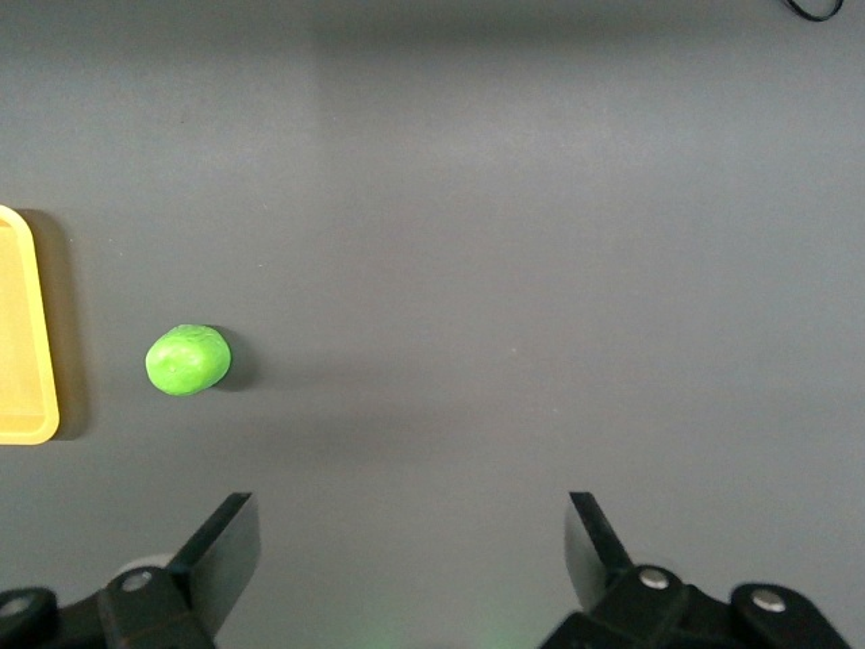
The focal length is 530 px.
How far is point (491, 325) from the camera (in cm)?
57.6
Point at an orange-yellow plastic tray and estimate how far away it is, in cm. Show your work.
Position in the image: (29, 395)
Edge pixels: (29, 231), (29, 444)
Apparent span = 444 − 231 = 213 px
Physical span ≈ 23.6 cm
Depth = focal length × physical span ÷ apparent span = 530 × 23.6 ÷ 213 = 58.7 cm
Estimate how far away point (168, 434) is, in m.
0.609
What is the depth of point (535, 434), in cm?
60.2
